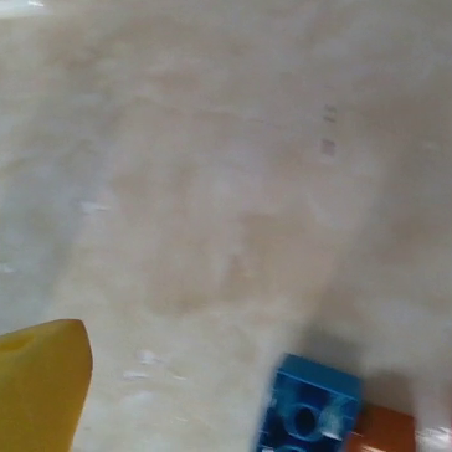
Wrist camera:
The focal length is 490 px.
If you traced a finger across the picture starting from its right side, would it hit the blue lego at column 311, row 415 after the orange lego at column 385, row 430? yes
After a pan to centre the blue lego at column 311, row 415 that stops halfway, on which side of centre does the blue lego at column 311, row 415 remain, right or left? right
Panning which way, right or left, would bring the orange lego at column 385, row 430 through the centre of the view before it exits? right
